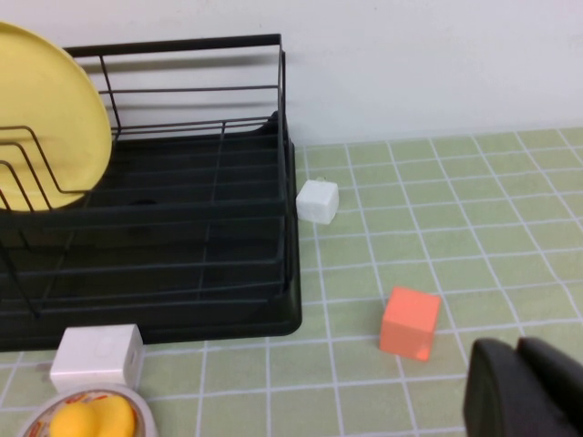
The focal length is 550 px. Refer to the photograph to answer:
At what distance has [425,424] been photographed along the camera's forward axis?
1.206 ft

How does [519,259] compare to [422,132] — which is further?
[422,132]

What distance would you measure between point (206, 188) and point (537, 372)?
455mm

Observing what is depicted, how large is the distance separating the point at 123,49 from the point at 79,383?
0.351 meters

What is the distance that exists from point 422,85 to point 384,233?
0.207 metres

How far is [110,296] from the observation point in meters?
0.423

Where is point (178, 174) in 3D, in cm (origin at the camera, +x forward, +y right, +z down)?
(55.3, -11.2, -5.6)

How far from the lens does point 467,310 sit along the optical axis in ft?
1.456

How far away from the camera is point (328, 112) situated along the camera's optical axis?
25.46 inches

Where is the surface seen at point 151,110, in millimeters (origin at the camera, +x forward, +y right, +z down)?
(641, -160, -139)

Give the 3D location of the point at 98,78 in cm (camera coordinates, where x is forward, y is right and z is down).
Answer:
(61.4, -21.1, -16.8)

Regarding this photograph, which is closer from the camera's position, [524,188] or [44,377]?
[44,377]

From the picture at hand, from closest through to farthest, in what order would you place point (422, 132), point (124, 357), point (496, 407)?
point (496, 407) < point (124, 357) < point (422, 132)

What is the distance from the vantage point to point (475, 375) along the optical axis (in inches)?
4.41

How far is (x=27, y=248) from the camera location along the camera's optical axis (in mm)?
513

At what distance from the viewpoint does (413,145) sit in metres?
0.640

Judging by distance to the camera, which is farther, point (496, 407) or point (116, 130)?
point (116, 130)

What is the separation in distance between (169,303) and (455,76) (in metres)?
0.416

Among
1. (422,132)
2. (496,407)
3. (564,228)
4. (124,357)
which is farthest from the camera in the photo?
(422,132)

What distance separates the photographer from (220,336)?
430 millimetres

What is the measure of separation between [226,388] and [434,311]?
157mm

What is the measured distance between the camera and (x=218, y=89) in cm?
62.2

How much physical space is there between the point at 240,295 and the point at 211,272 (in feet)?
0.155
